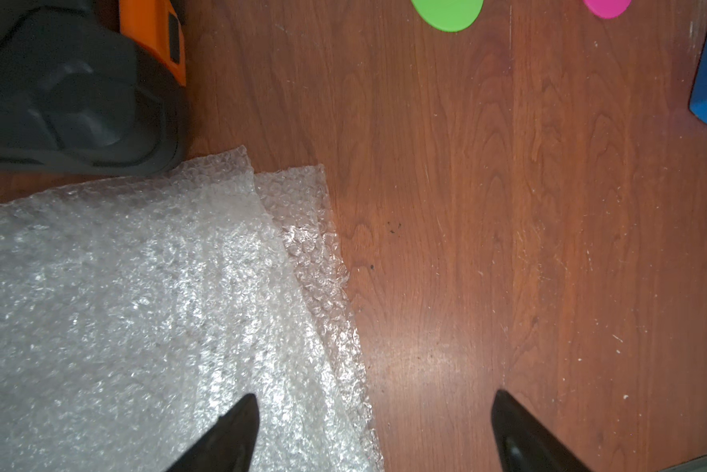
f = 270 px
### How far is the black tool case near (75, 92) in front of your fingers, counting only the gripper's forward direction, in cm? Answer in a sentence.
The forward offset of the black tool case near (75, 92) from the gripper's fingertips along the approach axis is 6.8 cm.

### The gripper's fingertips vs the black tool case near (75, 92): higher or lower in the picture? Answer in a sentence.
In the picture, the gripper's fingertips appear lower than the black tool case near (75, 92).

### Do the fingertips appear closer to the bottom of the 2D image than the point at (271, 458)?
No.

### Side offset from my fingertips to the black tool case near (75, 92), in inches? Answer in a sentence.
Compared with the fingertips, the black tool case near (75, 92) sits off to the side by 5.1 in to the left.

